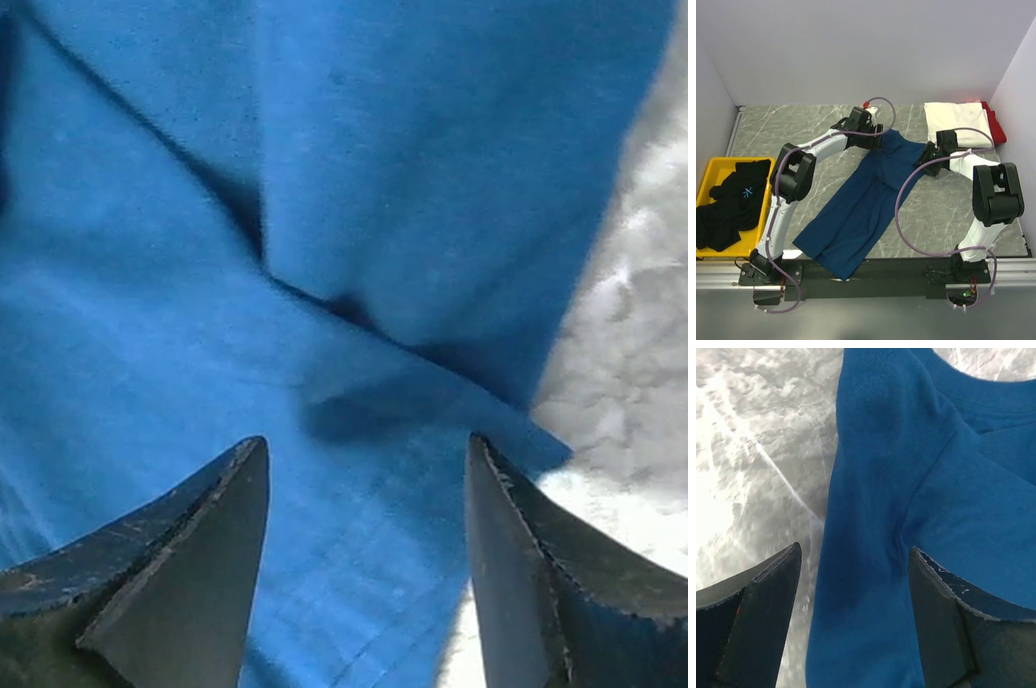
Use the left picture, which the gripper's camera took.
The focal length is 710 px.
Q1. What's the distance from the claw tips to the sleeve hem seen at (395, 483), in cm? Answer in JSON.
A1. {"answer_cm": 1.9}

